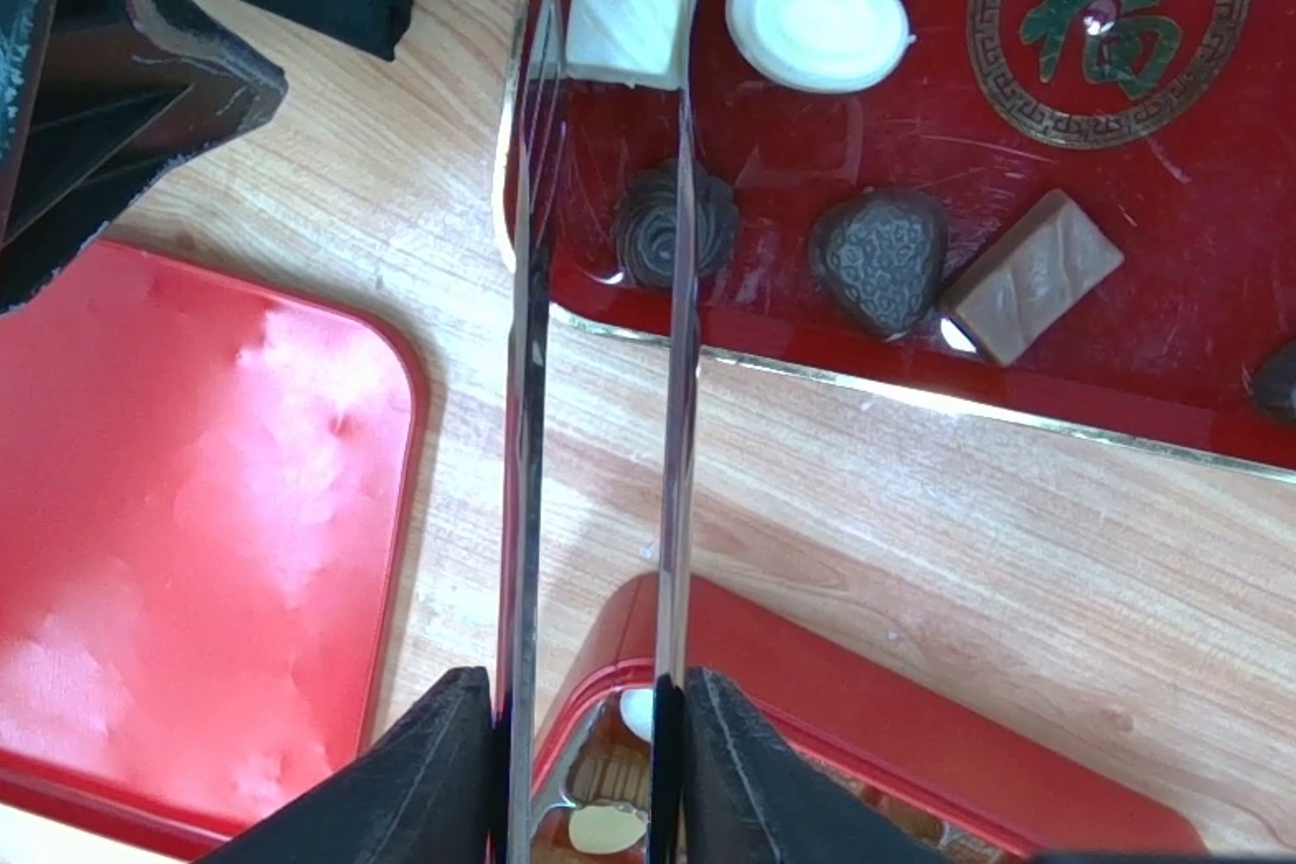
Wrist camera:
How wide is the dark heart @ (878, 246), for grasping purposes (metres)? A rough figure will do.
about 0.03 m
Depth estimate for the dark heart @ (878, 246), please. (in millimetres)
about 230 mm
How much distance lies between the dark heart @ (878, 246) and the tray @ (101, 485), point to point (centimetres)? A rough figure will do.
about 22 cm
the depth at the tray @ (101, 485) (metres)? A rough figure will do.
about 0.31 m
